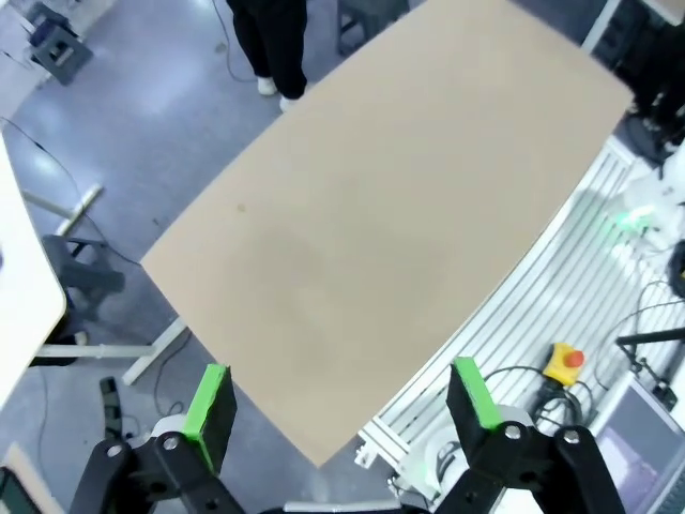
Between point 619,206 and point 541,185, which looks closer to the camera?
point 541,185

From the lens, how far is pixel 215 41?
2048 mm

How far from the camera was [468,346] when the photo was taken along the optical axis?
2.751 ft

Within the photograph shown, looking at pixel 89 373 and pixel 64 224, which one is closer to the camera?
pixel 89 373

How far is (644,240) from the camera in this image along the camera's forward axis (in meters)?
0.790

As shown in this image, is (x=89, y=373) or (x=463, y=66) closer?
(x=463, y=66)

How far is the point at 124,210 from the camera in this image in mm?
1883

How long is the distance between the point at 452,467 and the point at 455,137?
2.181 ft

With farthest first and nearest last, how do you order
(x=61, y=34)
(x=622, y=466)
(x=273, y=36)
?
(x=61, y=34), (x=273, y=36), (x=622, y=466)

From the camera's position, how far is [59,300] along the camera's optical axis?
32.89 inches

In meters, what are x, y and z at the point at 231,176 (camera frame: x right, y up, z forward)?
(-0.244, 0.196, 0.834)

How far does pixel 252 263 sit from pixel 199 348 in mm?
1116

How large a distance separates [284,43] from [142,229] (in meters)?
1.170

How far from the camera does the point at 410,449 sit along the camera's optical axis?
0.808 m

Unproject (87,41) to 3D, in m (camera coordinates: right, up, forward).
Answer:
(-2.037, 1.790, 2.274)

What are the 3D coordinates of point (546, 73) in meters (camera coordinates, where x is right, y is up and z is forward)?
(0.518, 0.479, 0.801)

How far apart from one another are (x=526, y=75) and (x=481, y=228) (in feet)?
1.422

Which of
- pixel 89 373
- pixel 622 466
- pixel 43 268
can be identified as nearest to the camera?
pixel 622 466

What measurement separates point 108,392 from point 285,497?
1.018 m

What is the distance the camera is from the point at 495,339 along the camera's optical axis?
0.834m

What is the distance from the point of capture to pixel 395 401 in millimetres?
834

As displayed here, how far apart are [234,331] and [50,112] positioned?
2699mm

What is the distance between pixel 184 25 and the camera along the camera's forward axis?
6.996 feet
